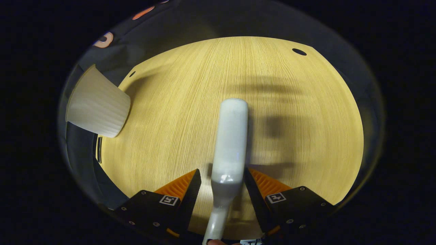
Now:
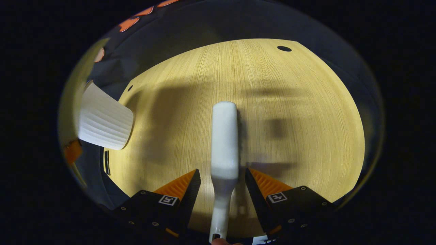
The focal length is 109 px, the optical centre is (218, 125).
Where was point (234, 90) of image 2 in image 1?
[244, 86]
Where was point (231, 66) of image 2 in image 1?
[242, 61]
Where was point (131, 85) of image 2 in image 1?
[134, 71]
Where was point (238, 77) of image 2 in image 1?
[249, 74]
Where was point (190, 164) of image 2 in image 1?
[187, 161]
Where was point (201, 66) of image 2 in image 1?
[210, 57]
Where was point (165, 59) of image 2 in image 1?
[172, 47]
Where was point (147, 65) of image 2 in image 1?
[153, 53]
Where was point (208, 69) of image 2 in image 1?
[218, 61]
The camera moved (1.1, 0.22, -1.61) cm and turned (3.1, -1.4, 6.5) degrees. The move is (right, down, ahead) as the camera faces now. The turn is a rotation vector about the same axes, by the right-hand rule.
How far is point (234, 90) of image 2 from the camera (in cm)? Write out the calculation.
Same point in image 1: (244, 86)
Lens distortion: too large to triangulate
Estimated depth ≈ 20.7 cm
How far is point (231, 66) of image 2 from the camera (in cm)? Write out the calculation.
Same point in image 1: (242, 61)
Lens distortion: too large to triangulate
Estimated depth ≈ 23.6 cm
